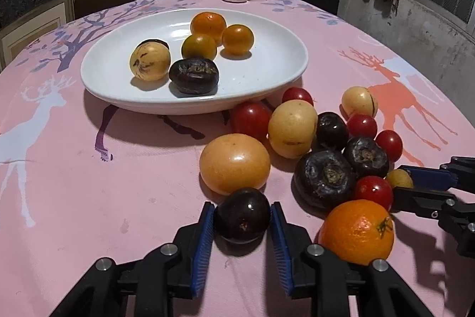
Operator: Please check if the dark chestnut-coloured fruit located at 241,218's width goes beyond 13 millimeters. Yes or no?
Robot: Yes.
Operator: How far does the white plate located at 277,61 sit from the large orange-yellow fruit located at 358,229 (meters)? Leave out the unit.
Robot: 0.205
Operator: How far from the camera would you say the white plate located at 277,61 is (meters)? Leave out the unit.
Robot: 0.236
